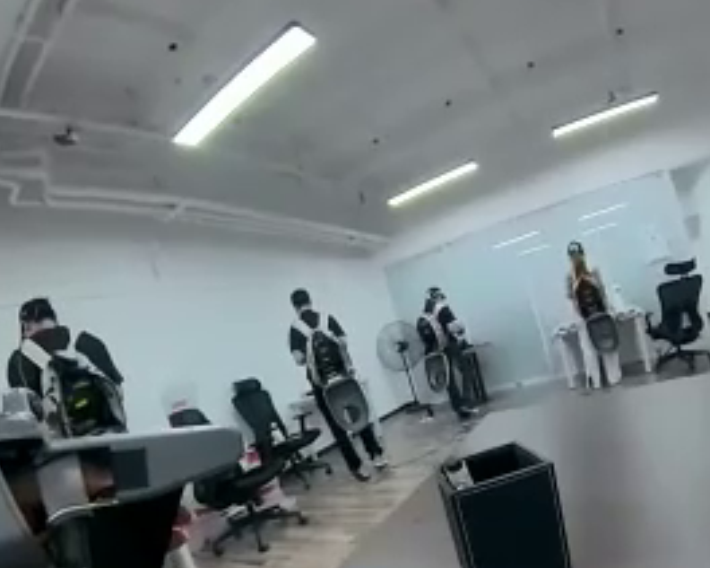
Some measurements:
Along the viewing direction, how far away is the surface at (194, 273)? Tell me briefly.

Depth: 4.04 m.

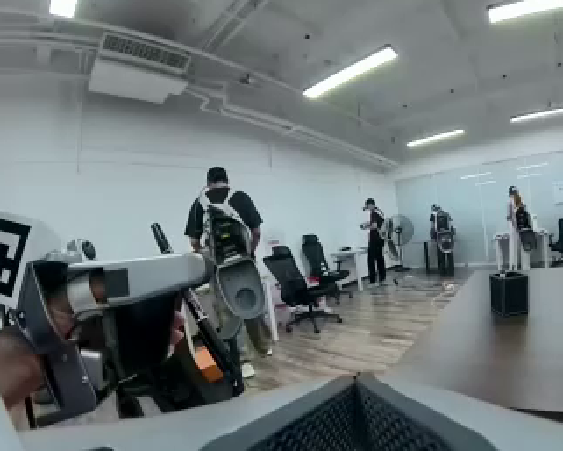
Along the viewing direction, how far away is the surface at (423, 39)? Tell me briefly.

Depth: 2.90 m.

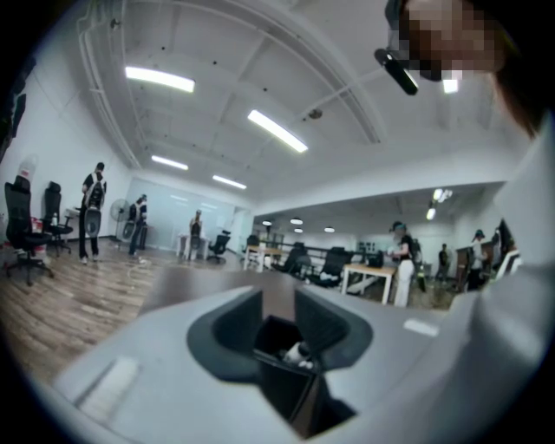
Along the viewing direction, how far away is the surface at (243, 164)? Tell me briefly.

Depth: 4.65 m.

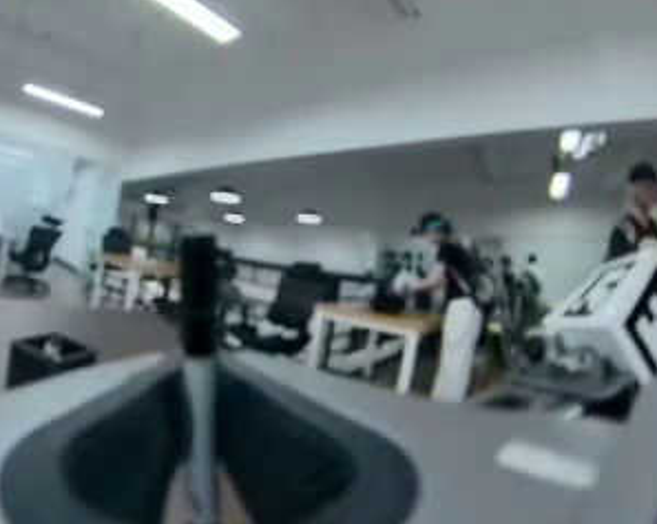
Along the viewing direction, how far away is the surface at (317, 321)? Tell me briefly.

Depth: 2.63 m.

